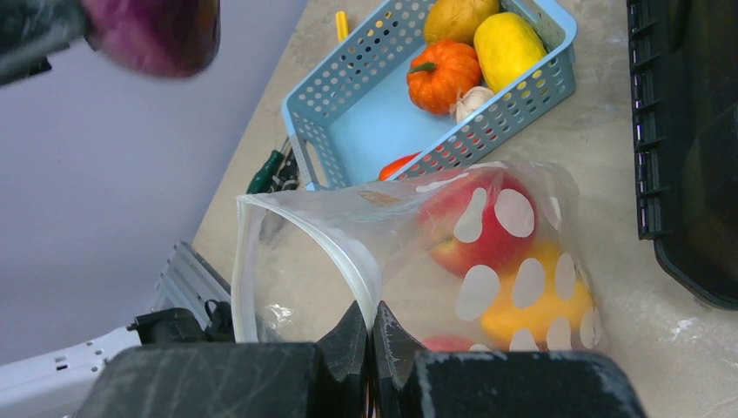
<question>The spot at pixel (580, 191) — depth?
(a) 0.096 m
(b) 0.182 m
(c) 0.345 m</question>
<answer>(c) 0.345 m</answer>
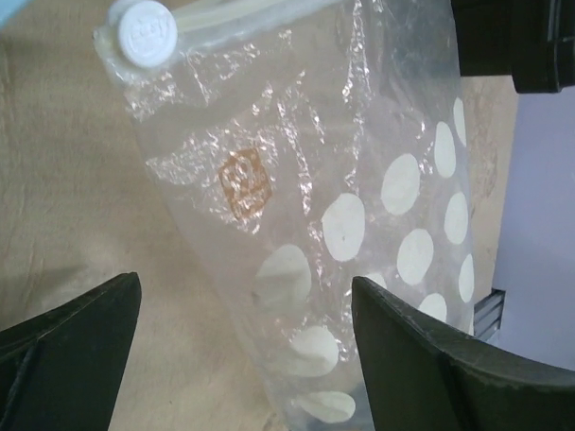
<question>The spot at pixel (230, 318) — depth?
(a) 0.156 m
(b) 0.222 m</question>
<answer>(b) 0.222 m</answer>
